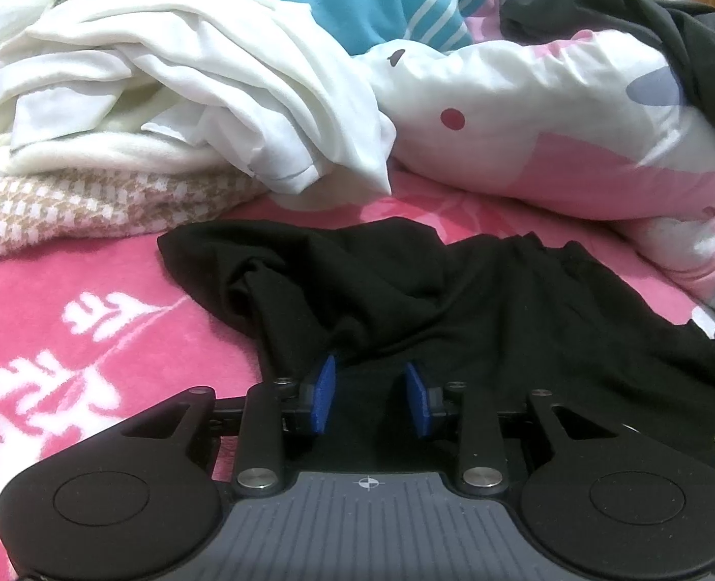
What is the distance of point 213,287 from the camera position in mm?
160

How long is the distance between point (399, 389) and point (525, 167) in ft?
0.789

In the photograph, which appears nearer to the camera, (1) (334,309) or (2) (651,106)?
(1) (334,309)

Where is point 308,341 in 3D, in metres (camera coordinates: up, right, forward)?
(-0.019, -0.018, 0.141)

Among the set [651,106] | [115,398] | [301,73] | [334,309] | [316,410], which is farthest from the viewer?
[651,106]

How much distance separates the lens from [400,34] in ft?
1.168

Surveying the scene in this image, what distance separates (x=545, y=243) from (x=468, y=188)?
3.48 inches

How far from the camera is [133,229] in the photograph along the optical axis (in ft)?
0.634

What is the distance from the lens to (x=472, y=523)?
0.050 m

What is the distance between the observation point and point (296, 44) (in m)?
0.189

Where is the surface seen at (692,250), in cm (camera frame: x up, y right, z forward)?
(4.0, 35.5, 28.6)

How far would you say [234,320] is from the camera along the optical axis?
155mm

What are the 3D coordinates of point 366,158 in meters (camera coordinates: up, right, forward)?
(0.079, 0.005, 0.217)

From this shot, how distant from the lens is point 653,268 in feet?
1.087

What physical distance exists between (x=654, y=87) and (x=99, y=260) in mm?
413

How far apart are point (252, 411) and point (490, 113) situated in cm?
26.9

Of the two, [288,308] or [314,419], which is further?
[288,308]

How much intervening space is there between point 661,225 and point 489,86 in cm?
25.0

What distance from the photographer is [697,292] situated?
11.71 inches

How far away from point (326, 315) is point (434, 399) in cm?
7.1

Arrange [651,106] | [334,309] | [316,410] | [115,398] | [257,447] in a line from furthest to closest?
[651,106] → [334,309] → [115,398] → [316,410] → [257,447]

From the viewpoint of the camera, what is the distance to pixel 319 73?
195 millimetres
